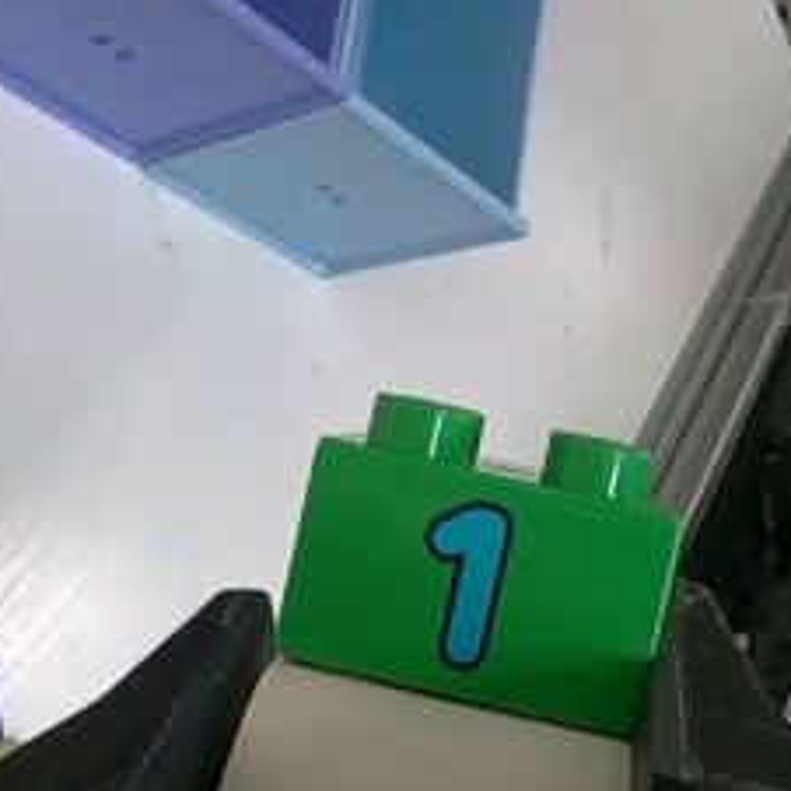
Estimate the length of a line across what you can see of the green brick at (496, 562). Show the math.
Real size ~ 3.2 cm
Endpoints: (301, 519), (666, 600)
Apparent size = sqrt((666 - 301)**2 + (600 - 519)**2) = 374 px
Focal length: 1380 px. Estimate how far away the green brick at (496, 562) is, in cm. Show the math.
Distance from the camera = focal length * real size / apparent size = 1380 * 3.2 / 374 = 11.8 cm
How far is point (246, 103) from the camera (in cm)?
32.6
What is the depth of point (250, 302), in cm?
39.2
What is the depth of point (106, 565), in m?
0.35
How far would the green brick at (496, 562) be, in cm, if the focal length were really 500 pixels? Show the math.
Distance from the camera = focal length * real size / apparent size = 500 * 3.2 / 374 = 4.3 cm
